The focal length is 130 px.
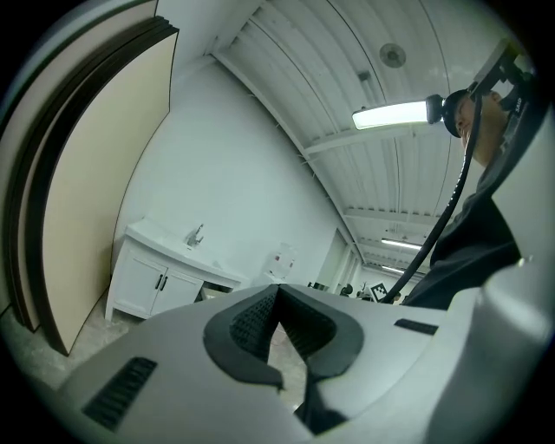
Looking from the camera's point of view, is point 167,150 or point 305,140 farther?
point 305,140

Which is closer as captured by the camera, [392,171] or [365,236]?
[392,171]

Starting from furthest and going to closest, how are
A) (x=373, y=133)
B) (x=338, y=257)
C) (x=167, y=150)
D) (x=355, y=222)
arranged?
1. (x=338, y=257)
2. (x=355, y=222)
3. (x=373, y=133)
4. (x=167, y=150)

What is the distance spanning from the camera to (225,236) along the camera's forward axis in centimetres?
150.3

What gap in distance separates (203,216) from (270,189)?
38.10 inches

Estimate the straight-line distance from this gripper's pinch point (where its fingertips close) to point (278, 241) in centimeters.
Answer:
197.4

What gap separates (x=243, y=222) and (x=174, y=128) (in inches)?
52.16

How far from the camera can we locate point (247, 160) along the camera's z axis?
157.1cm

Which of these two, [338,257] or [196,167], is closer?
[196,167]

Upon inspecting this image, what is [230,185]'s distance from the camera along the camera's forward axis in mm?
1469

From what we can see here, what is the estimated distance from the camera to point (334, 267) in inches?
158.05

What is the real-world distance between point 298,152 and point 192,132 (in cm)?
167.2

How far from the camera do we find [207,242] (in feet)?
4.479

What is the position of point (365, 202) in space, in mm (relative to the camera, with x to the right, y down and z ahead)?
(1948, -420, 2604)

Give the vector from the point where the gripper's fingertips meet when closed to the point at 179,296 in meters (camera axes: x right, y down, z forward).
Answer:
(-0.768, 0.528, 0.684)

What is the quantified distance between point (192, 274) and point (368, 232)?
14.753ft

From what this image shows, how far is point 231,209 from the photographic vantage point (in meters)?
1.519

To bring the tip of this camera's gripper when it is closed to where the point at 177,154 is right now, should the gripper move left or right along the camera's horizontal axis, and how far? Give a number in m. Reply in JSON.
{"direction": "left", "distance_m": 1.023}

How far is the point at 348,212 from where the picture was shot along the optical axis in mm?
3080

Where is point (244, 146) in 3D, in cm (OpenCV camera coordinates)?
(-42.3, -96.1, 151.8)

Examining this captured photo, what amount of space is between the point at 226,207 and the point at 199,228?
0.398 metres

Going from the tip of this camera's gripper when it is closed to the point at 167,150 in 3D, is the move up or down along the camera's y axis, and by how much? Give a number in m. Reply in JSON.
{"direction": "up", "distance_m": 0.756}

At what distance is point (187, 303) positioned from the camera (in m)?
0.834

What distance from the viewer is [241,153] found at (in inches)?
59.22

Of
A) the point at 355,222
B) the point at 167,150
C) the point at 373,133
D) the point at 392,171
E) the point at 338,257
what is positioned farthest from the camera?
the point at 338,257

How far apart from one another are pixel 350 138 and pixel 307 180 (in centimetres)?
110.1

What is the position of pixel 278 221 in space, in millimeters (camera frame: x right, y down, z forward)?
(10, 5, 2022)
